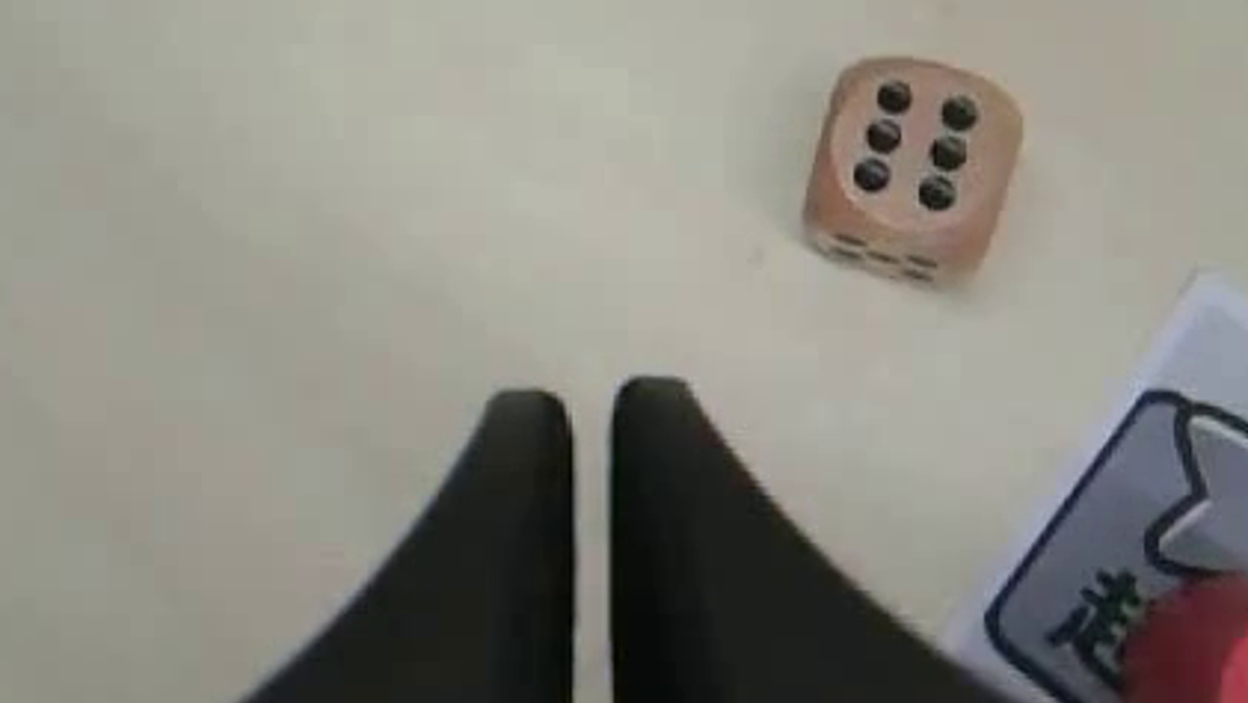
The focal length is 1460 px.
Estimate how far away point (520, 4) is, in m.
0.274
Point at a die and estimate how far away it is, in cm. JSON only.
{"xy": [920, 143], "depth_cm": 22.5}
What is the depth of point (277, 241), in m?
0.269
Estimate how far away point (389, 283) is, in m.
0.264
